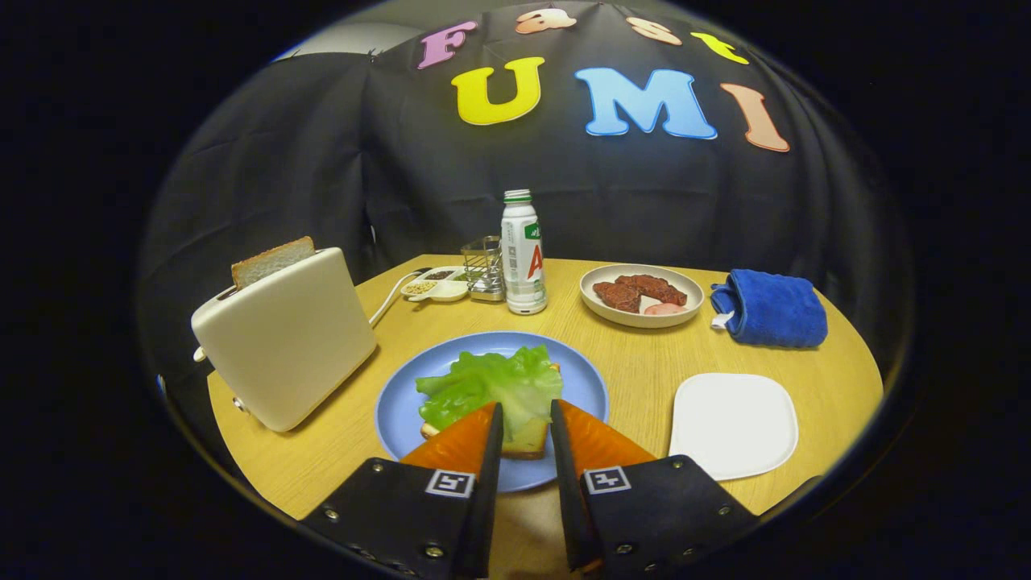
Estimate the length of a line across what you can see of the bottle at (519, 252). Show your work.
Physical size ≈ 5.9 cm
Edges: (501, 254), (541, 250)
Size in pixels = √((541 − 501)² + (254 − 250)²) = 40 px
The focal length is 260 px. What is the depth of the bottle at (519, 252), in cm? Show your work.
Distance from the camera = focal length × physical size / size in pixels = 260 × 5.9 / 40 = 38.4 cm
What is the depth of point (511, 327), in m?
0.382
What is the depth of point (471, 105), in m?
0.604
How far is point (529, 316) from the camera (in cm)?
40.9
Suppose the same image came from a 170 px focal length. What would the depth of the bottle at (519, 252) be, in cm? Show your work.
Distance from the camera = focal length × physical size / size in pixels = 170 × 5.9 / 40 = 25.1 cm
